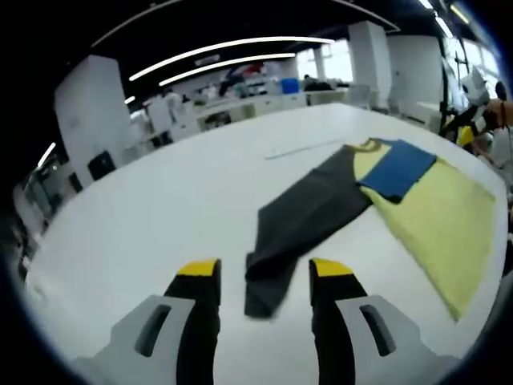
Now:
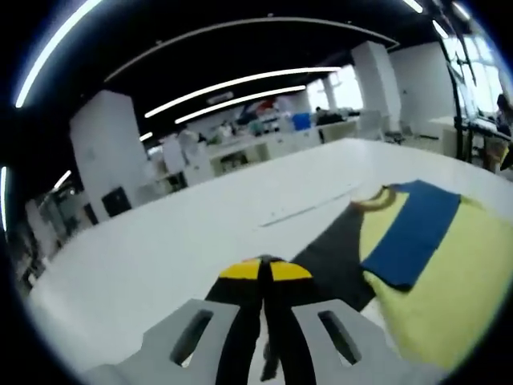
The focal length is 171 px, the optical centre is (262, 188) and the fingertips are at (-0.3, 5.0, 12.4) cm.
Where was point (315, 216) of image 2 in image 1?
[313, 153]
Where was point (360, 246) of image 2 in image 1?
[354, 171]
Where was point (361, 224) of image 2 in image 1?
[353, 159]
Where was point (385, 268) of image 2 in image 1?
[377, 185]
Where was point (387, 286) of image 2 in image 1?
[381, 197]
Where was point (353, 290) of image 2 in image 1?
[355, 197]
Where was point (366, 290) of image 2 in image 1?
[364, 198]
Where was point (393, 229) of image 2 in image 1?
[381, 165]
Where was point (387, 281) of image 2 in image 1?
[381, 193]
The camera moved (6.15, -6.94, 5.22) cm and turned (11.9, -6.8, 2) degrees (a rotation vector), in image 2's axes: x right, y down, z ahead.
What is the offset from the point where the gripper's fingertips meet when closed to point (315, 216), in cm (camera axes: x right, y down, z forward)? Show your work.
In image 1: (313, 153)
Lens distortion: too large to triangulate
Depth by eye ≈ 34.8 cm
Right of the camera ≈ 11.2 cm
Down from the camera ≈ 6.1 cm
From the fingertips = (right, down, depth) − fingertips = (11.2, 6.1, 34.8) − (-0.3, 5.0, 12.4) = (11.5, 1.1, 22.4) cm
Between the fingers? no
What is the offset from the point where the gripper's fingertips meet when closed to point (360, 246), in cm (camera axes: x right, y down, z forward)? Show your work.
In image 1: (354, 171)
Lens distortion: too large to triangulate
Depth by eye ≈ 22.4 cm
Right of the camera ≈ 15.2 cm
Down from the camera ≈ 9.1 cm
From the fingertips = (right, down, depth) − fingertips = (15.2, 9.1, 22.4) − (-0.3, 5.0, 12.4) = (15.5, 4.1, 10.0) cm
Between the fingers? no
